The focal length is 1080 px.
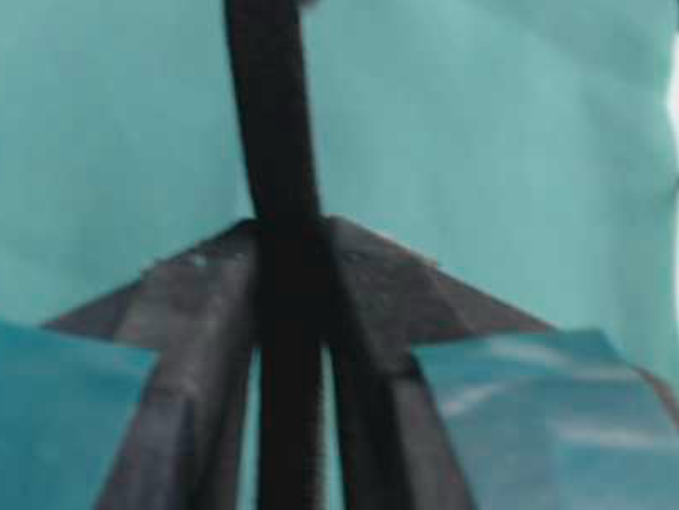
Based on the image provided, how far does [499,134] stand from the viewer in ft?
1.880

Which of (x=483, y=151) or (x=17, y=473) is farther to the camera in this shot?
(x=483, y=151)

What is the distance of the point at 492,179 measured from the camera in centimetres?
55.2

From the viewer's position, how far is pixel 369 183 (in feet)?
1.631

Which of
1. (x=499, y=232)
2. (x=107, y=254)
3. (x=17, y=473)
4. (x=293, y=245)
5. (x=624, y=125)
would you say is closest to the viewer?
(x=17, y=473)

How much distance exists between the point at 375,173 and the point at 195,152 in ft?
0.316

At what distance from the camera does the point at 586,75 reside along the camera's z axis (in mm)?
651

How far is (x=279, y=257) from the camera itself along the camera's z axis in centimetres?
15.1

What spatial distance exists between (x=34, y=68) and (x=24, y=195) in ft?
0.199

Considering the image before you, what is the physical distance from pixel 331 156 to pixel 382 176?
28 mm

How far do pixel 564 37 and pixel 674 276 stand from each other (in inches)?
6.24

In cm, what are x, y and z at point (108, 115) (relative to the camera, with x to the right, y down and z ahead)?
(-9.3, -5.6, 42.9)

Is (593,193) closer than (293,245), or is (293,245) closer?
(293,245)

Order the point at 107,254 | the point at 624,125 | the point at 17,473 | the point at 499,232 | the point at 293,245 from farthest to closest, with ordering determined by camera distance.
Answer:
the point at 624,125 → the point at 499,232 → the point at 107,254 → the point at 293,245 → the point at 17,473

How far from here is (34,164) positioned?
397mm

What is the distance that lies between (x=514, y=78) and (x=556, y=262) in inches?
4.62

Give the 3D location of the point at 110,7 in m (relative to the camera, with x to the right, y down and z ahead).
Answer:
(-0.099, -0.107, 0.457)

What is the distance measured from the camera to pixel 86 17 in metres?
0.447

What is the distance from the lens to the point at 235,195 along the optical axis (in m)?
0.448

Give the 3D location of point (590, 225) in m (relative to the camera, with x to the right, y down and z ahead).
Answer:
(0.133, -0.016, 0.583)

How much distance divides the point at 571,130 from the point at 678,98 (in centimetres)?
13.0

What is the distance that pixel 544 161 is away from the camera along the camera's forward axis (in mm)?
586

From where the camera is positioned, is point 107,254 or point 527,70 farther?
point 527,70
